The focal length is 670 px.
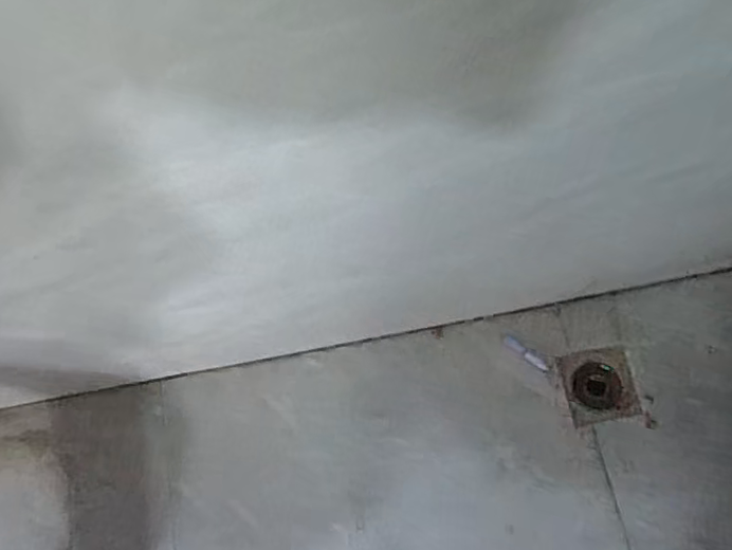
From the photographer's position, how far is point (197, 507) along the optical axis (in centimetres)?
90.7

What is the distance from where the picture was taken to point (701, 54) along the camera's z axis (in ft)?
1.418

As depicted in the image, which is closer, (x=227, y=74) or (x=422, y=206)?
(x=227, y=74)

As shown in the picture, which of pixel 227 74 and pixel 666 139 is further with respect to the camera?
pixel 666 139

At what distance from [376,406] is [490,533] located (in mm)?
222

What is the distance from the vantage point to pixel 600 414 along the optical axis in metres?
0.932

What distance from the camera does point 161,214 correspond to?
0.499 m

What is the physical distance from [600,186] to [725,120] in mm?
118

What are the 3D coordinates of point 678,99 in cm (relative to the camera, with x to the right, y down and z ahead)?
(22.4, -12.6, 48.2)

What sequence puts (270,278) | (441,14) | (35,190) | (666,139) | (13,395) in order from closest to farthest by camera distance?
(441,14), (35,190), (666,139), (270,278), (13,395)

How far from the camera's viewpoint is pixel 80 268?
22.31 inches

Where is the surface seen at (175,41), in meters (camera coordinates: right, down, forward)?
(-0.094, -0.115, 0.332)

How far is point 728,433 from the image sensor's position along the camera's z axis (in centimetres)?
91.1

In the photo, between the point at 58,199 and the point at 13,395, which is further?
the point at 13,395

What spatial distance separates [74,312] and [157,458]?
0.346 metres

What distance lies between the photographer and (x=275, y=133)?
0.424m

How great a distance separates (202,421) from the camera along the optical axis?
94.5cm

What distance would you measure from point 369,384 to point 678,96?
59.4 cm

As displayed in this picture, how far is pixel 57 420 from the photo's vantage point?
3.077 ft

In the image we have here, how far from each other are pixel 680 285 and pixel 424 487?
0.477 metres

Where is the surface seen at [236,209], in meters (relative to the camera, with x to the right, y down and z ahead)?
(-0.099, -0.049, 0.511)

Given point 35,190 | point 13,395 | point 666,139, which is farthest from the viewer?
point 13,395

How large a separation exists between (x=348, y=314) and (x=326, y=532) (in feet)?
0.961
